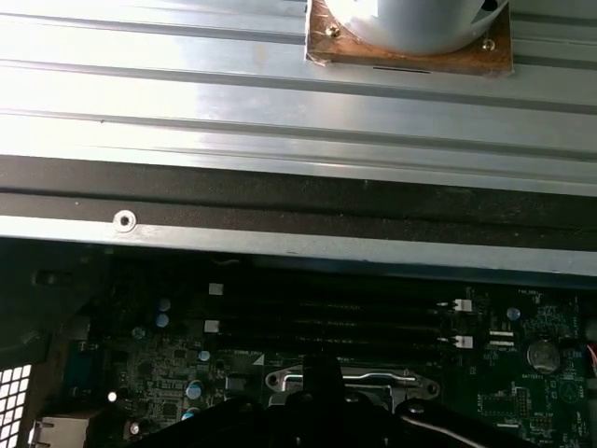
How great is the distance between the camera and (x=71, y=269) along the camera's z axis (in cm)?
15.5

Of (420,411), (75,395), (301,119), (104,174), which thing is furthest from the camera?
(301,119)

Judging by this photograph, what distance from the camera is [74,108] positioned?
10.54 inches

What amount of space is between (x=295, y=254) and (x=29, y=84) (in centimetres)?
29.6

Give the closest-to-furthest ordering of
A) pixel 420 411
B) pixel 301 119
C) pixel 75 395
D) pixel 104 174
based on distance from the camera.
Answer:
pixel 104 174
pixel 420 411
pixel 75 395
pixel 301 119

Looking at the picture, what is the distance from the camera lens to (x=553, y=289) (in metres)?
0.230

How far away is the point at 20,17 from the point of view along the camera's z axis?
281 mm

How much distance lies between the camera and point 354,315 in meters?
0.222

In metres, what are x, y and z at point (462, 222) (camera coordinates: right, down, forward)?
(0.037, -0.001, 0.084)

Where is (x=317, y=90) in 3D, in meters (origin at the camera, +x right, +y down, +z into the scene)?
(0.014, -0.104, 0.277)

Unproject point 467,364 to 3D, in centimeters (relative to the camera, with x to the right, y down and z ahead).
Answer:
(10.2, 8.2, 22.0)

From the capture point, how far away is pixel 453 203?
8.3 cm

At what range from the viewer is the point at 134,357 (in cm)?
21.4

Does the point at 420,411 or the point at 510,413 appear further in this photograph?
the point at 510,413

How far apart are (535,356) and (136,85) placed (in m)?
0.324

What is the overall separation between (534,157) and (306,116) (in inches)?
6.78

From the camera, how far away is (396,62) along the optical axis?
27.8cm

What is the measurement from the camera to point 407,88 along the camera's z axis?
0.279m

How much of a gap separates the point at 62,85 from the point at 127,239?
0.259m

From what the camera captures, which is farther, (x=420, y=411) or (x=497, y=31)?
(x=497, y=31)

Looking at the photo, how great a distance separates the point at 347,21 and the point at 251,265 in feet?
0.635

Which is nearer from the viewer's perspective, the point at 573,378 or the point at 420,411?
the point at 420,411

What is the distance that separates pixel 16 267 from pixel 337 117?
0.217 meters
